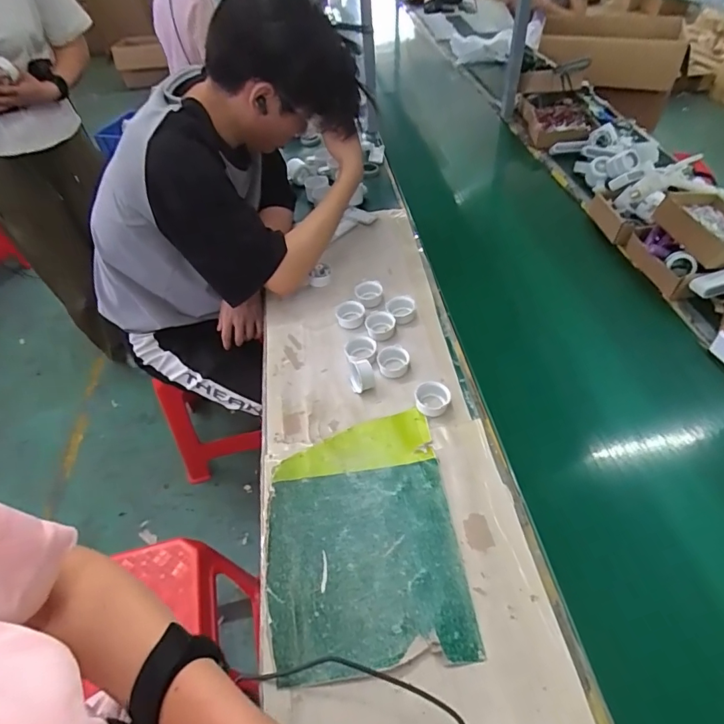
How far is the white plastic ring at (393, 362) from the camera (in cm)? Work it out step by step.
Opposite edges: (394, 345), (394, 379)
Actual size: about 5.8 cm
Apparent size = 379 - 345 = 34 px
Focal length: about 470 px
Depth = focal length * actual size / apparent size = 470 * 5.8 / 34 = 80.2 cm
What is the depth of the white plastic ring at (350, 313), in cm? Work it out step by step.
Opposite edges: (335, 315), (365, 315)
Actual size: about 5.7 cm
Apparent size = 365 - 335 = 30 px
Depth = focal length * actual size / apparent size = 470 * 5.7 / 30 = 89.3 cm
